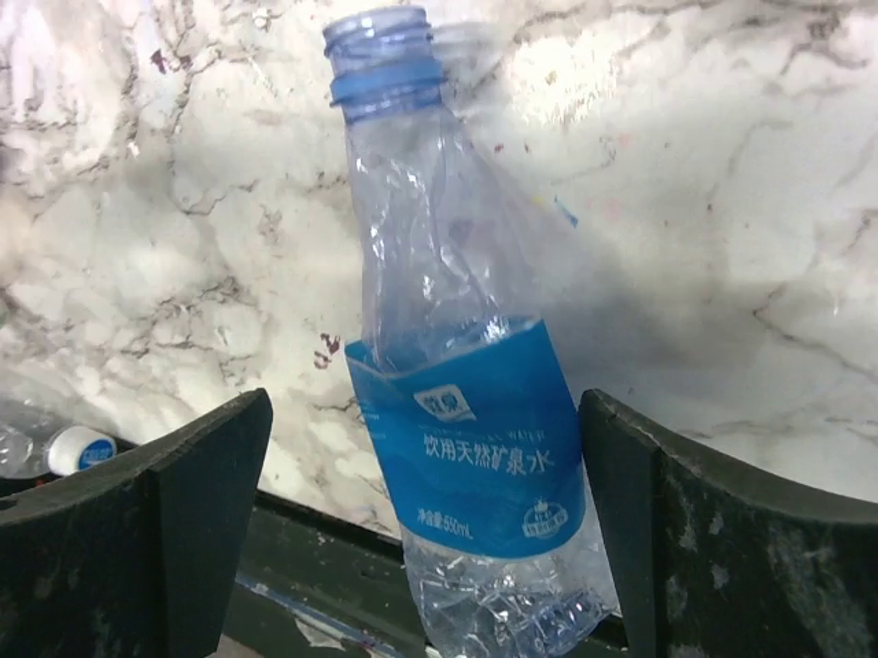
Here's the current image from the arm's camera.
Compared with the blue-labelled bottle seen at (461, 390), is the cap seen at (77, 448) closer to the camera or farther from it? Farther.
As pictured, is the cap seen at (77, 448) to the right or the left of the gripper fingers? Left.
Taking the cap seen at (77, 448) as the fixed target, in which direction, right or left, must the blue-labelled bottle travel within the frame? Left.
